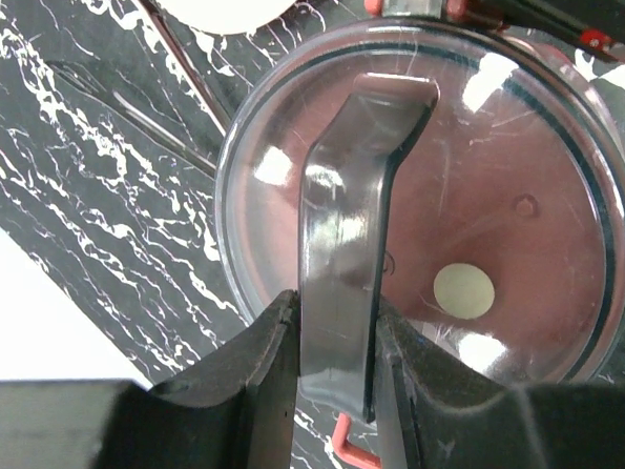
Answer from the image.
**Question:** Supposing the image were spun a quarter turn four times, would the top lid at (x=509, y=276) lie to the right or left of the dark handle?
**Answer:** right

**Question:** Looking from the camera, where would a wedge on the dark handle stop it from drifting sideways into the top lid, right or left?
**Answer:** right

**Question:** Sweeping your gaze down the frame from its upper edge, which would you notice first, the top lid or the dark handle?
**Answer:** the dark handle

